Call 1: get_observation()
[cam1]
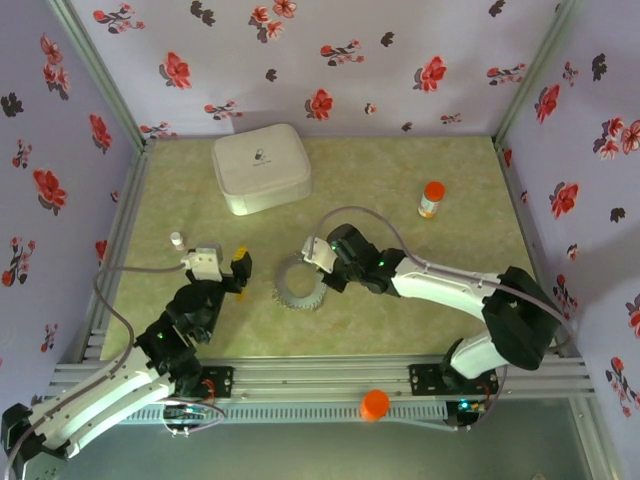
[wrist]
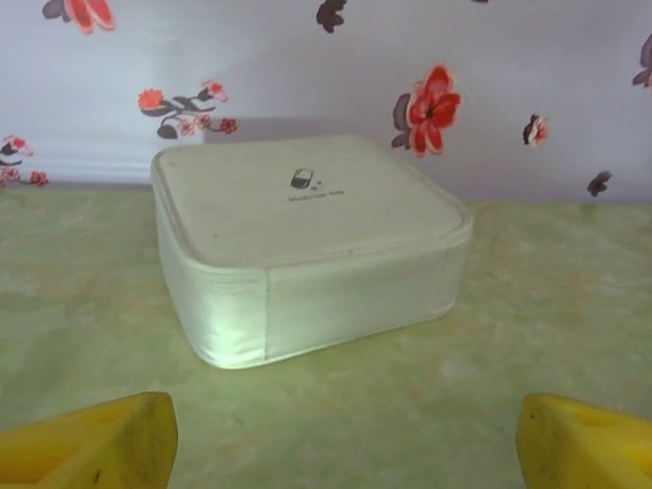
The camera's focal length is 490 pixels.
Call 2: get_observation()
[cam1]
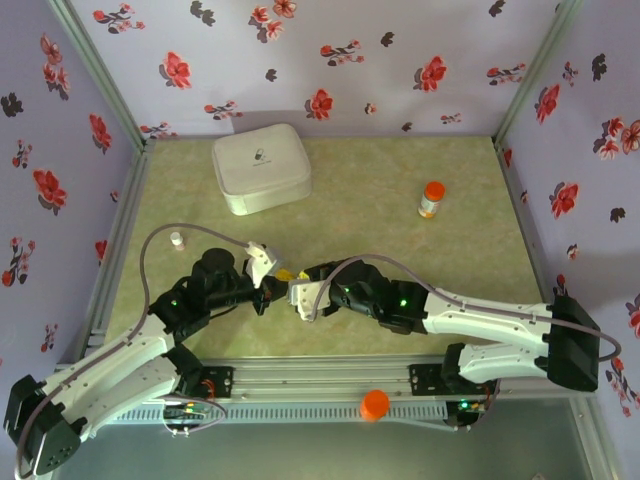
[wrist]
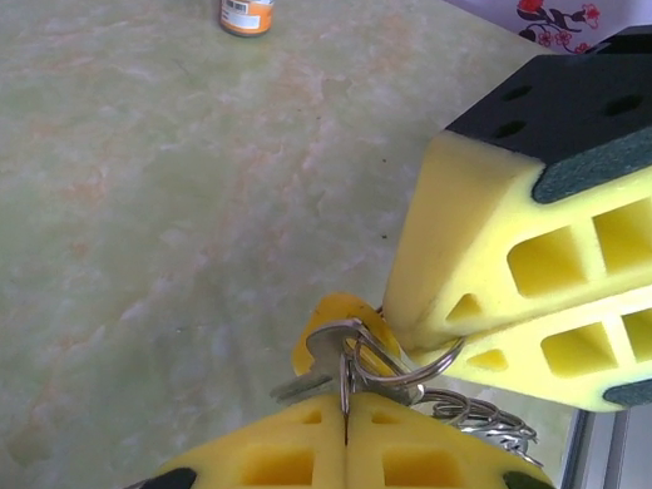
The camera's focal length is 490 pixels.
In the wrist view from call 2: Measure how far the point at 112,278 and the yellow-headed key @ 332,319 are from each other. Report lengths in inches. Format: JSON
{"result_in": 9.2}
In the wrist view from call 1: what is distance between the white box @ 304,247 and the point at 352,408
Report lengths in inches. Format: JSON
{"result_in": 4.8}
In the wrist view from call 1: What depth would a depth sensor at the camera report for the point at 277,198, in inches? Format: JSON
{"result_in": 16.8}
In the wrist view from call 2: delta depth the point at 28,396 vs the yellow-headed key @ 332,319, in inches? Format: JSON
{"result_in": 5.7}
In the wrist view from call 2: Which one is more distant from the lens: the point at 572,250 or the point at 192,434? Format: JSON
{"result": "point at 192,434"}
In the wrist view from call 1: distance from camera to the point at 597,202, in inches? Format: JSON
{"result_in": 28.8}
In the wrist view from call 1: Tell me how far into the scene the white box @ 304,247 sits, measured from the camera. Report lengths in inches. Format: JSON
{"result_in": 14.4}
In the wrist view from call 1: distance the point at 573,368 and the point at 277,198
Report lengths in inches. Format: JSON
{"result_in": 11.5}
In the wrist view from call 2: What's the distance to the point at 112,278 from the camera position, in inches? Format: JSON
{"result_in": 11.9}
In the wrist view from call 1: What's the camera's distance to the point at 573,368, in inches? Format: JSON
{"result_in": 16.2}
